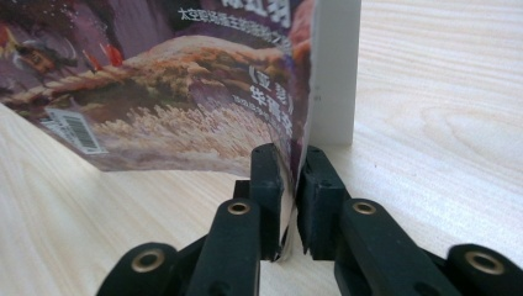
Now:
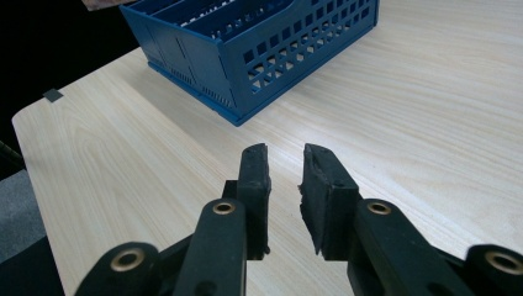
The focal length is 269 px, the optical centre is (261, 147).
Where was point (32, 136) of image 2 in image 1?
out of view
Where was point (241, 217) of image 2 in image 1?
on the gripper
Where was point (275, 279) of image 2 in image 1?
[180, 224]
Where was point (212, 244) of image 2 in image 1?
on the gripper
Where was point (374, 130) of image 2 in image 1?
hidden
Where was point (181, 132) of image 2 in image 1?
hidden
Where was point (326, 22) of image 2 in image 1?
out of view
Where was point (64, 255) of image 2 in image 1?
out of view
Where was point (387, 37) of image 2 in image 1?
out of view
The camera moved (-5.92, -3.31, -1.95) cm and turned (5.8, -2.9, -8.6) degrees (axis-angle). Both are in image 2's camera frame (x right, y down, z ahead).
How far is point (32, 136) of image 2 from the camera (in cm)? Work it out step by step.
Same point in image 1: out of view, so can't triangulate
Depth ~ 36.2 cm
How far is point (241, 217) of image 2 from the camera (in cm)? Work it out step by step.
Same point in image 1: it moves with the camera, so can't triangulate
Depth ~ 6.7 cm
